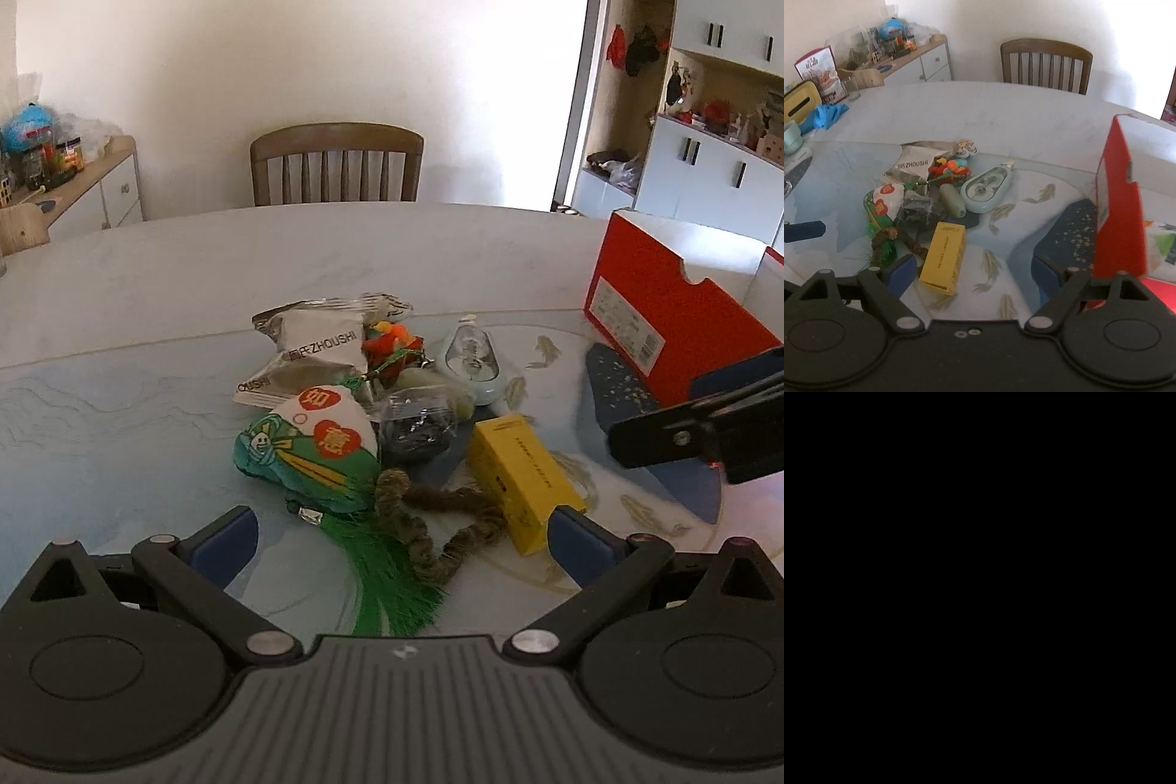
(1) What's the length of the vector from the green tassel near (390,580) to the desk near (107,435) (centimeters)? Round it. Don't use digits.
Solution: twenty centimetres
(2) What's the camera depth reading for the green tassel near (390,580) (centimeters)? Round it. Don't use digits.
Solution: twenty centimetres
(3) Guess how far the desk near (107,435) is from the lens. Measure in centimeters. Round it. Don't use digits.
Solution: twenty-six centimetres
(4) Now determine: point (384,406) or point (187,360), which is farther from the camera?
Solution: point (187,360)
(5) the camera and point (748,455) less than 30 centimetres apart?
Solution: yes
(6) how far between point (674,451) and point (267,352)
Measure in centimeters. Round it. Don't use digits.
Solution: twenty-eight centimetres
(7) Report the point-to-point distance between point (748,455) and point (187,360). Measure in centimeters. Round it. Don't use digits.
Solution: thirty-four centimetres
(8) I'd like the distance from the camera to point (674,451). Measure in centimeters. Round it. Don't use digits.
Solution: thirteen centimetres
